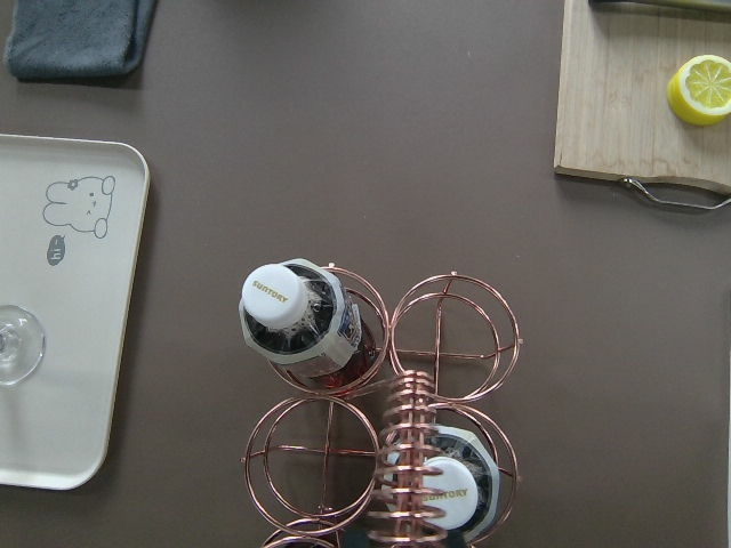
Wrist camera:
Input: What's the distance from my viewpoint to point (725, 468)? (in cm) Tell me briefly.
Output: 45.1 cm from the camera.
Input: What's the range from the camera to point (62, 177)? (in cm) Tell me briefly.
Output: Looks like 49.6 cm.
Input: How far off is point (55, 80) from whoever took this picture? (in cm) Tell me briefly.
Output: 51.4 cm, roughly.
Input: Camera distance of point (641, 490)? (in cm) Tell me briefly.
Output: Somewhere near 44.9 cm.
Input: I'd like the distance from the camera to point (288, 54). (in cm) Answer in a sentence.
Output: I'd say 51.7 cm.
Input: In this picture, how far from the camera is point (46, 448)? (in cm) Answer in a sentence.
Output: I'd estimate 45.6 cm.
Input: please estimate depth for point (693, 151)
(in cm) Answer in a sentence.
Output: Point (693, 151) sits about 48.4 cm away.
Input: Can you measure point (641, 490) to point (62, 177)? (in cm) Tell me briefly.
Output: 58.8 cm
